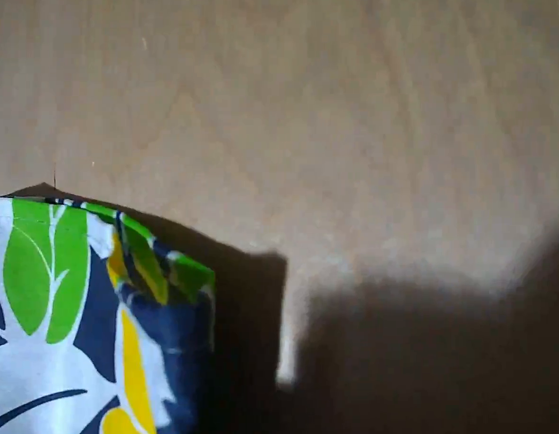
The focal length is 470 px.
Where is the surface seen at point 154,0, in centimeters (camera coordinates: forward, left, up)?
(11.6, 2.9, 5.4)

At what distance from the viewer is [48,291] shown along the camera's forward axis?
148mm

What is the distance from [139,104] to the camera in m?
0.121

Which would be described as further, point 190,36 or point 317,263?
point 190,36

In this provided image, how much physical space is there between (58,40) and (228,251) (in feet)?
0.378

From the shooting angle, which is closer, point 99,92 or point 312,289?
point 312,289

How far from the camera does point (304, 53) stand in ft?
0.274

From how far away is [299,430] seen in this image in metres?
0.083

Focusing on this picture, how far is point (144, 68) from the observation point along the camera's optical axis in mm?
119

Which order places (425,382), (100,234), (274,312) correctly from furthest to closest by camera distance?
(100,234), (274,312), (425,382)

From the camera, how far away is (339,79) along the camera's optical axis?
0.259 ft

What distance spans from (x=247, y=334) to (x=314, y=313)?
0.70 inches

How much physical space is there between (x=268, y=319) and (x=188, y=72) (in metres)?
0.058

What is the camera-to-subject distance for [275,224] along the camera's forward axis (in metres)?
0.088

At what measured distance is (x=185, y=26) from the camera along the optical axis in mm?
107

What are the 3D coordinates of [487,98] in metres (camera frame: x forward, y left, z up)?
(0.063, -0.026, 0.015)

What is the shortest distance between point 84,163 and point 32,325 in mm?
66

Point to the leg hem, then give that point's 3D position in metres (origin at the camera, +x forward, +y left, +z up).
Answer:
(71, 371), at (0.139, 0.068, -0.050)
